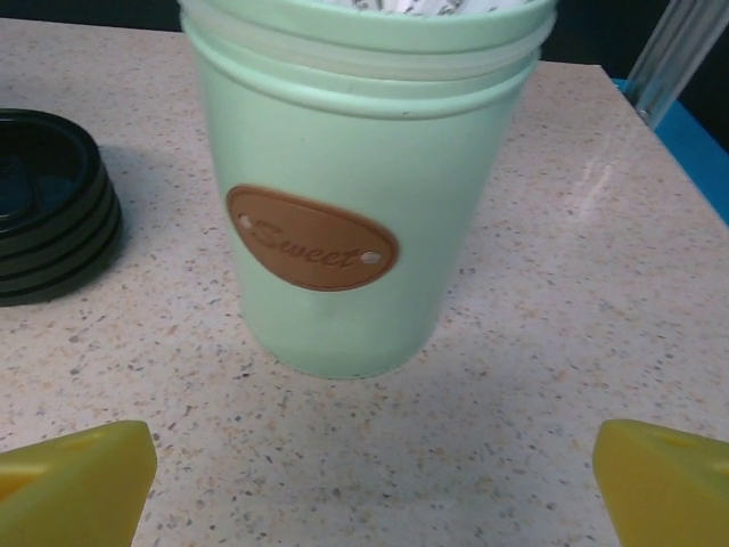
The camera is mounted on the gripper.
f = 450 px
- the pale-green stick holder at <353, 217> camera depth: 5.0 in
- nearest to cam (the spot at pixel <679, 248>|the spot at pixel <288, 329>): the spot at pixel <288, 329>
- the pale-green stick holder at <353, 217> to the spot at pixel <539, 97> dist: 13.5 in
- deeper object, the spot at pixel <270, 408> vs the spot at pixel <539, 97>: the spot at pixel <539, 97>
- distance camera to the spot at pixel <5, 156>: 8.5 in
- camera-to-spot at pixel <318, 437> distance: 7.4 in
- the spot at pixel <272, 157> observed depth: 4.7 in
